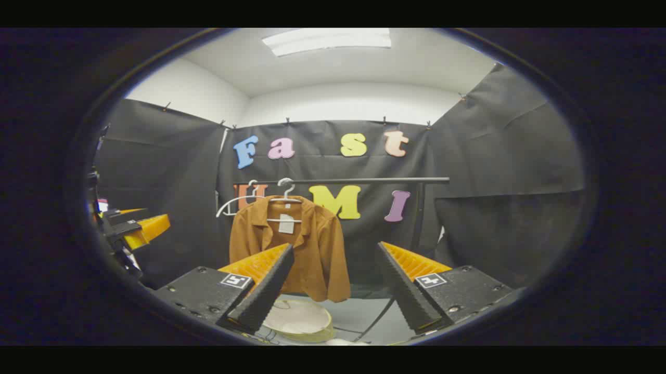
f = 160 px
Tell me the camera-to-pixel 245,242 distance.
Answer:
48.8 cm
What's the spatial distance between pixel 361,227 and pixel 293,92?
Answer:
166.6 cm
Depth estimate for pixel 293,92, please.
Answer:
125.2 cm
